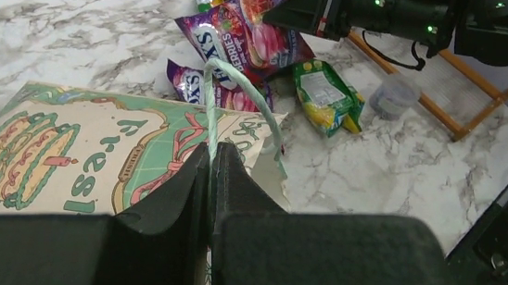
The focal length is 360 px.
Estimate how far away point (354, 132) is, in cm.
54.7
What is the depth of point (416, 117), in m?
0.61
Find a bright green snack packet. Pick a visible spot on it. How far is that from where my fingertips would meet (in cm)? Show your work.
Where the fingertips would meet: pixel (214, 150), depth: about 14.9 cm
Bright green snack packet: pixel (333, 105), depth: about 50.4 cm
Forward = object depth - fingertip depth = 50.4 - 14.9 = 35.5 cm
Right of the fingertips: about 14.7 cm
Down from the fingertips: about -2.0 cm
Total distance = sqrt(forward^2 + right^2 + down^2) = sqrt(35.5^2 + 14.7^2 + (-2.0)^2) = 38.5 cm
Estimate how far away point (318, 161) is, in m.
0.51
